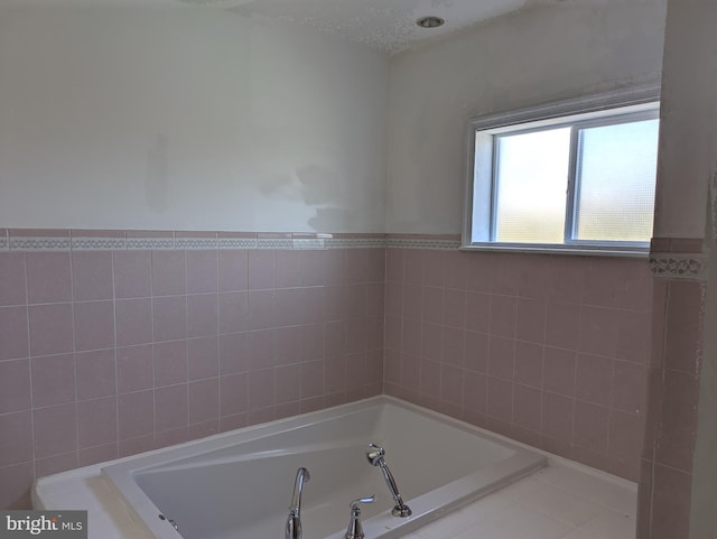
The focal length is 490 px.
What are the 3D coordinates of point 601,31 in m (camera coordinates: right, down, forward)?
(0.88, -0.86, 1.80)

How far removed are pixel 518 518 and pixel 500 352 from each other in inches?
28.6

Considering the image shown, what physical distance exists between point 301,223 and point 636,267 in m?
1.42

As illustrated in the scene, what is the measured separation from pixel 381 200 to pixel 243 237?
2.71 ft

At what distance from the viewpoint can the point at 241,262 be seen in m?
2.19

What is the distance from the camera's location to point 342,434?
8.01 ft

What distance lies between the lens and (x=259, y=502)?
212 cm

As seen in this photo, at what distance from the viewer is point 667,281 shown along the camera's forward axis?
63 centimetres

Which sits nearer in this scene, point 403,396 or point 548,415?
point 548,415

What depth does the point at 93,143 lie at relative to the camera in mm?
1818

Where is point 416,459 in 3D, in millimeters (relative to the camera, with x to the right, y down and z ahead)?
(279, 922, 2395)

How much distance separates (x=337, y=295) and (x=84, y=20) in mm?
1540

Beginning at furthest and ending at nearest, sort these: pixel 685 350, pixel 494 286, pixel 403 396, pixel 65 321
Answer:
pixel 403 396 → pixel 494 286 → pixel 65 321 → pixel 685 350

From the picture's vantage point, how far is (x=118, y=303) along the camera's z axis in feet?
6.24

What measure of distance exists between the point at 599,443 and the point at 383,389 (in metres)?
1.17

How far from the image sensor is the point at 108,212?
73.2 inches

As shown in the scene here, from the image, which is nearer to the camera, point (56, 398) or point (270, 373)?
point (56, 398)

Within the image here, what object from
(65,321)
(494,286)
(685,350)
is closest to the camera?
(685,350)

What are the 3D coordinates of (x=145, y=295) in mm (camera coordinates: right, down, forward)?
(-845, 102, 1959)

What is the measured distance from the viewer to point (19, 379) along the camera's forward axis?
68.1 inches

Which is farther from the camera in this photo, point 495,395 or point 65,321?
point 495,395

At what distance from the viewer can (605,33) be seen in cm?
179

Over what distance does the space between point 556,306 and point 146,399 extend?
1689 mm
